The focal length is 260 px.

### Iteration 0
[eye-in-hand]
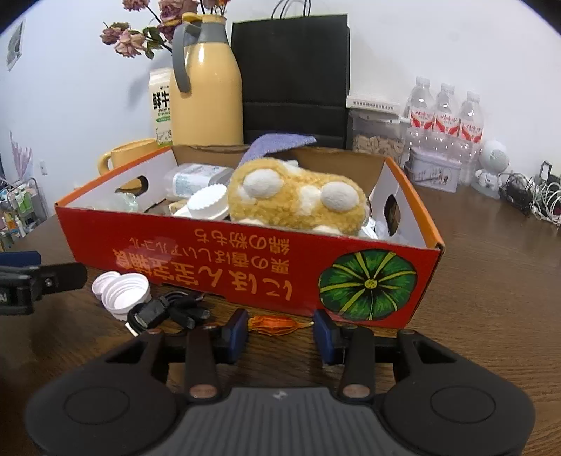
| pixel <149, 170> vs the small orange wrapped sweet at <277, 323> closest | the small orange wrapped sweet at <277, 323> |
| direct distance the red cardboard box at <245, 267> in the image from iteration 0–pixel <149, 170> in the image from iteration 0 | 25.8 cm |
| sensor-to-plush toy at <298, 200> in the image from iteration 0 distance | 16.7 cm |

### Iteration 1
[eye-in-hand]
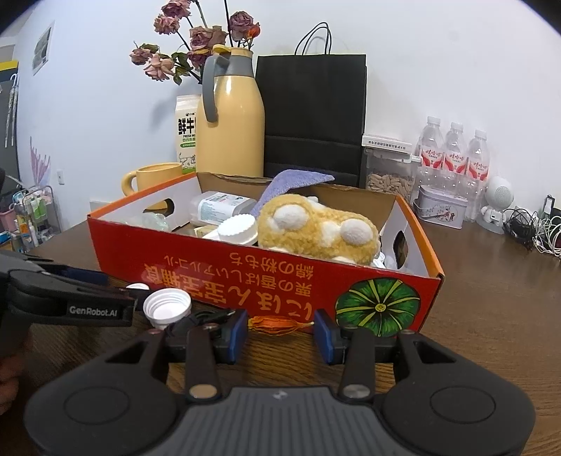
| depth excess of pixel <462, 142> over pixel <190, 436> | 42.3 cm |
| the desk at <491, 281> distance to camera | 27.7 cm |
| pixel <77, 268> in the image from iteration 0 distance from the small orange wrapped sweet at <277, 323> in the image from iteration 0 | 14.7 cm |
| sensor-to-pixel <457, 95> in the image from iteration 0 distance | 41.1 cm |

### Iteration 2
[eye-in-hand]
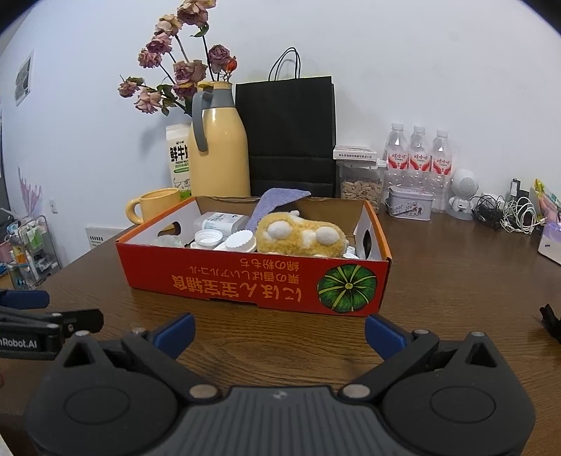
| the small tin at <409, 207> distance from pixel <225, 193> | 41.6 cm |
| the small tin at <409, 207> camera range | 54.7 cm |
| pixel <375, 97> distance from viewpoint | 57.2 cm |

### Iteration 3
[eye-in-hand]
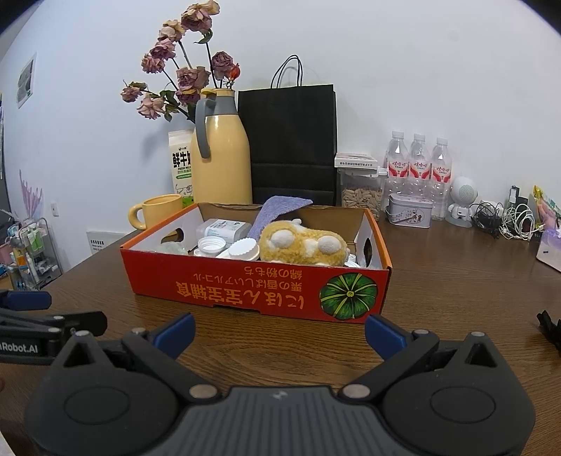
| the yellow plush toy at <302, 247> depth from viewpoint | 28.2 cm |
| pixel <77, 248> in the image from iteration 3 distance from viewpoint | 120.4 cm |
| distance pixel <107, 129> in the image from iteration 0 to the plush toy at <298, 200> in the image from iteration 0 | 97.7 cm |
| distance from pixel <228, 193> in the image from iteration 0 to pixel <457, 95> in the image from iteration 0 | 59.4 cm |
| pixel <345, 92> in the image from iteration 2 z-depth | 59.0 cm |
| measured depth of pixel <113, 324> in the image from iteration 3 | 26.6 cm |
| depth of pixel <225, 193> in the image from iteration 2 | 54.0 cm |
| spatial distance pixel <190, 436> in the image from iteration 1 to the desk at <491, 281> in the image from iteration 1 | 39.4 cm |
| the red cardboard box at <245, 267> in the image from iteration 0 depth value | 16.1 cm |
